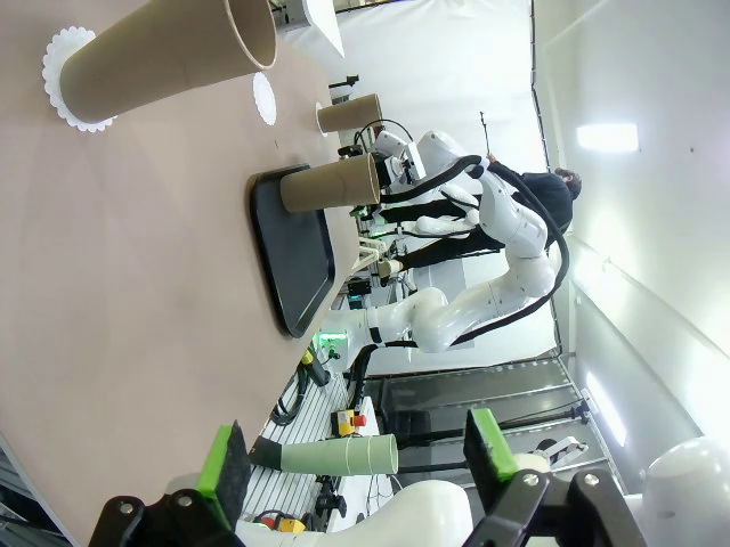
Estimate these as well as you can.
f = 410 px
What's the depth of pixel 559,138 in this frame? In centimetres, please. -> around 289.9 cm
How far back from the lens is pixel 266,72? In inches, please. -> around 27.7 in
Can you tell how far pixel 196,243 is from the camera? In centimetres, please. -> around 41.5 cm
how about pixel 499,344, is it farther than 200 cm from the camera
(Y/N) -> Y
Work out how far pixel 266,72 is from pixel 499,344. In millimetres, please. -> around 3279 mm
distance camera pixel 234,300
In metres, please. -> around 0.483 m
